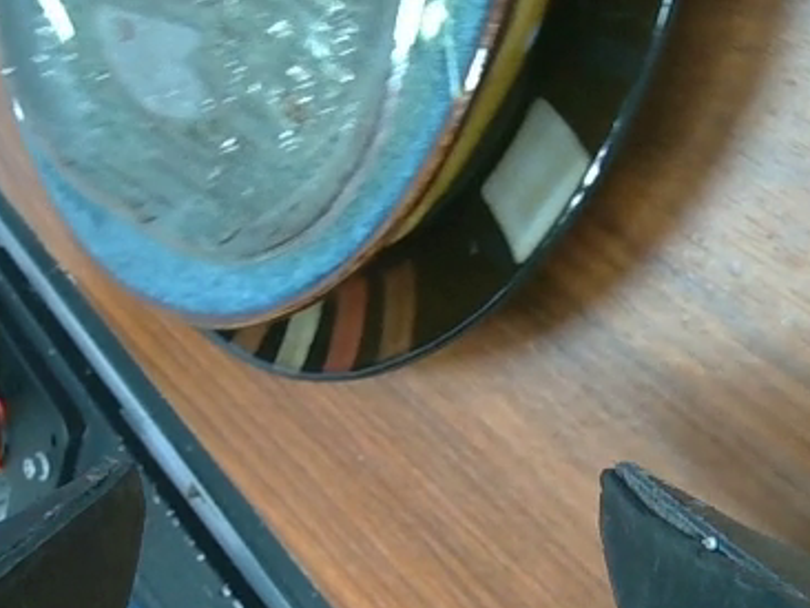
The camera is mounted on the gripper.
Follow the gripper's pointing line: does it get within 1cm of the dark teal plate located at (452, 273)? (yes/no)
no
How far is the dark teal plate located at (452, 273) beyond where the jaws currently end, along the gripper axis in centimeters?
I'd say 6.4cm.
